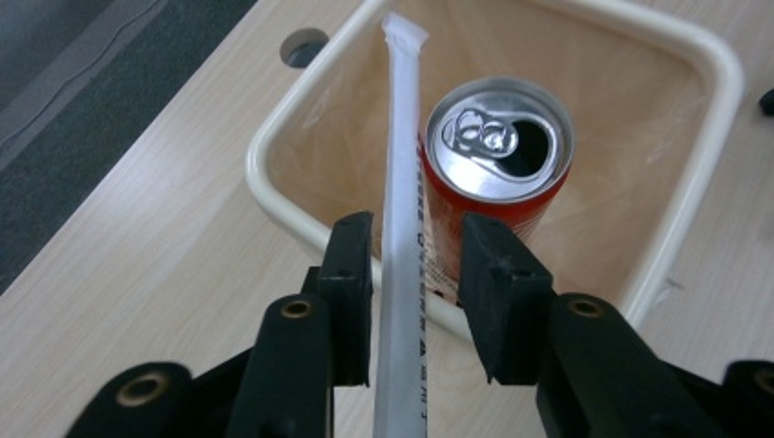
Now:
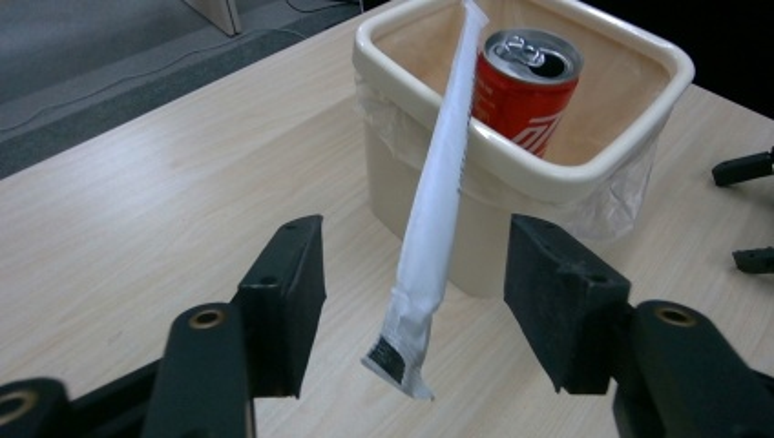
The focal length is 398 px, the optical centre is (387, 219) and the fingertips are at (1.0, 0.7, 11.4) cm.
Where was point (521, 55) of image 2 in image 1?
[481, 144]
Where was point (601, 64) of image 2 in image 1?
[598, 59]
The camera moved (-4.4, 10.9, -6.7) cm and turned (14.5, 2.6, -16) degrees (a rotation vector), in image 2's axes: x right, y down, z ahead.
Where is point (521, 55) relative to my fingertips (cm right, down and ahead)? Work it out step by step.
Same point in image 1: (481, 144)
Lens distortion: small
Corrected for the turn = (481, 144) rotated by (-14.5, -2.6, 16) degrees = (464, 270)
Parallax in y = 270 - 55 = 215 px
Pixels from centre = 270 - 219 = 51 px
Depth = (focal length * move down - pixels from centre * move ahead) / parallax = (398 * 10.9 - 51 * (-6.7)) / 215 = (4338.2 - (-341.7)) / 215 = 4679.9 / 215 = 21.8 cm
Right of the camera = (x - centre x) * depth / focal length = (521 - 387) * 21.8 / 398 = 7.3 cm
Down from the camera = (y - centre y) * depth / focal length = (55 - 219) * 21.8 / 398 = -9.0 cm
Offset = (right, down, depth) - fingertips = (7.3, -9.0, 21.8) - (1.0, 0.7, 11.4) = (6.3, -9.7, 10.4) cm
If I closed now, would that point be between the fingertips? no
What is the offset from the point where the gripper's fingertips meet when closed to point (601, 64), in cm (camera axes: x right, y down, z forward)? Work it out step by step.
Same point in image 1: (598, 59)
Lens distortion: small
Corrected for the turn = (598, 59) rotated by (-14.5, -2.6, 16) degrees = (586, 224)
Parallax in y = 224 - 64 = 160 px
Pixels from centre = 224 - 219 = 5 px
Depth = (focal length * move down - pixels from centre * move ahead) / parallax = (398 * 10.9 - 5 * (-6.7)) / 160 = (4338.2 - (-33.5)) / 160 = 4371.7 / 160 = 27.3 cm
Right of the camera ≈ 14.9 cm
Down from the camera ≈ -10.7 cm
Offset = (right, down, depth) - fingertips = (14.9, -10.7, 27.3) - (1.0, 0.7, 11.4) = (13.9, -11.4, 15.9) cm
If I closed now, would that point be between the fingertips? no
